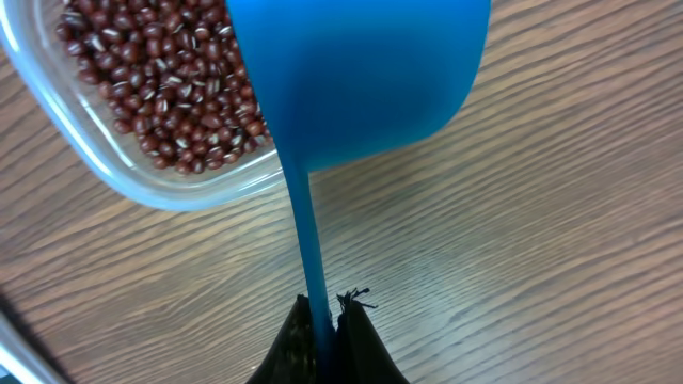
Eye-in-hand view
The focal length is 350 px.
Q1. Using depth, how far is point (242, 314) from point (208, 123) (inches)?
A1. About 5.5 inches.

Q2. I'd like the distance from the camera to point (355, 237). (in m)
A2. About 0.217 metres.

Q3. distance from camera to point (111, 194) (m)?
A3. About 0.208 metres.

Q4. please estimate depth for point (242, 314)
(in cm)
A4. About 22.9 centimetres.

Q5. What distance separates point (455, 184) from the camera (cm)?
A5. About 20.9 centimetres.

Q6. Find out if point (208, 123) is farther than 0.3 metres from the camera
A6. Nope.

